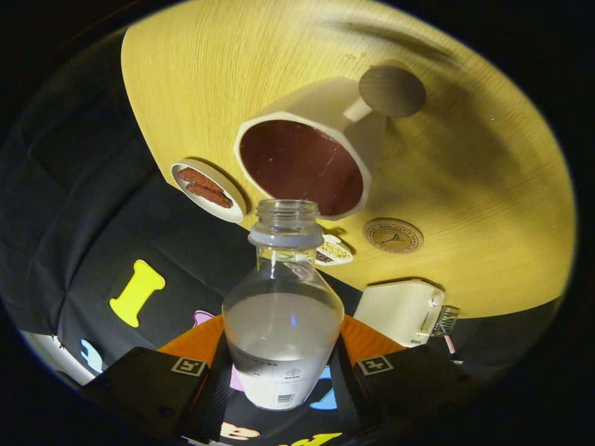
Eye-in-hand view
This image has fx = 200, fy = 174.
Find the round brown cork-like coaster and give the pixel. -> (392,235)
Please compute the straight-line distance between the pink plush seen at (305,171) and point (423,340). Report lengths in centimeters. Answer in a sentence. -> I can't spot any pink plush.
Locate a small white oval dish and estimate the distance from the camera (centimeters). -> (207,190), 39.8 centimeters
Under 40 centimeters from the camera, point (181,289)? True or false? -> false
